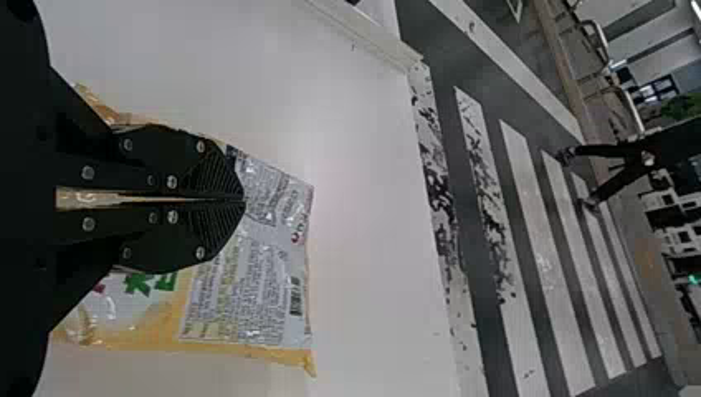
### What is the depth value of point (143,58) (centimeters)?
33 cm.

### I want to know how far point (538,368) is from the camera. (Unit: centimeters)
224 cm.

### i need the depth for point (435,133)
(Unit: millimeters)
2312 mm.

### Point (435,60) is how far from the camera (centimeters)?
269 cm.

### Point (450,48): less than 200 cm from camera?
No.

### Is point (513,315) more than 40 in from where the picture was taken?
Yes.

